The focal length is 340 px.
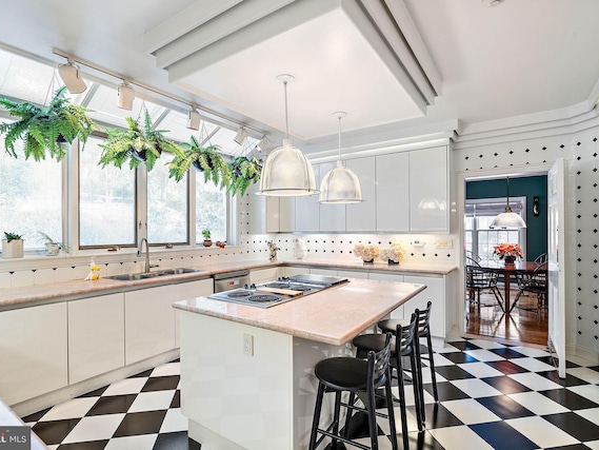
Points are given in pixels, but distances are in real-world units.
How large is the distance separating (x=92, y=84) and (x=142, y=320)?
7.19 feet

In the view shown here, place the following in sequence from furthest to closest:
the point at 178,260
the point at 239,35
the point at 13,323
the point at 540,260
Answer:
the point at 540,260 → the point at 178,260 → the point at 13,323 → the point at 239,35

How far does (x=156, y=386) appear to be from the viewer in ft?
9.31

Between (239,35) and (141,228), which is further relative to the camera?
(141,228)

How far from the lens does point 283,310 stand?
201cm

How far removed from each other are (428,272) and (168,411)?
2820 mm

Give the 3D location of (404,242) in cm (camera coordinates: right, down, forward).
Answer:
(139, 24, 451)

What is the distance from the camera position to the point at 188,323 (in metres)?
2.16

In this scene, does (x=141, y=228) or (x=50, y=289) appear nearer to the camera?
(x=50, y=289)

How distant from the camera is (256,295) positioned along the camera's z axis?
7.65 feet

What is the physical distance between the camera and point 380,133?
4422 millimetres

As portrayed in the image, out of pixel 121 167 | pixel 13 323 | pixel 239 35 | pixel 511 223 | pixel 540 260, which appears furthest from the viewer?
pixel 540 260

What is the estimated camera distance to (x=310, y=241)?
17.5 feet

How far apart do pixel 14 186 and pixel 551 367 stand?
16.9 ft

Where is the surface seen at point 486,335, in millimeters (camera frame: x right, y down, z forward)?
(2295, 1356, 4189)

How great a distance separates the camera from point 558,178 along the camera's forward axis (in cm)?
306

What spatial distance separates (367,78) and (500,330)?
3.92 metres

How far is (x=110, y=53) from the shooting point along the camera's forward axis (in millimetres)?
2318

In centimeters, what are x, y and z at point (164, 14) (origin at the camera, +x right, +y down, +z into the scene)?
(-77, -121, 194)

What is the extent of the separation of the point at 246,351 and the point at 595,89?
3637 mm

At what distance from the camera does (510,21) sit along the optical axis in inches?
80.6

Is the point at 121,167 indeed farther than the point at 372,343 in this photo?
Yes

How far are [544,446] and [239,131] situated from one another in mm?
3593
